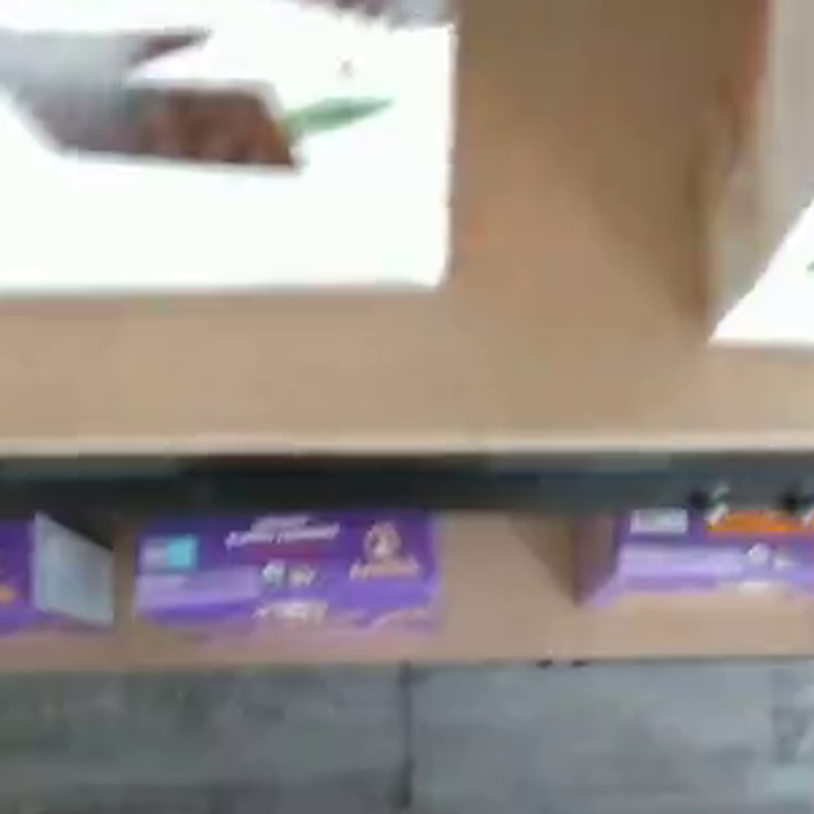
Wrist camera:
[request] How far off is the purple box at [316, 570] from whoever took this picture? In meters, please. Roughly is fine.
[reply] 0.75 metres
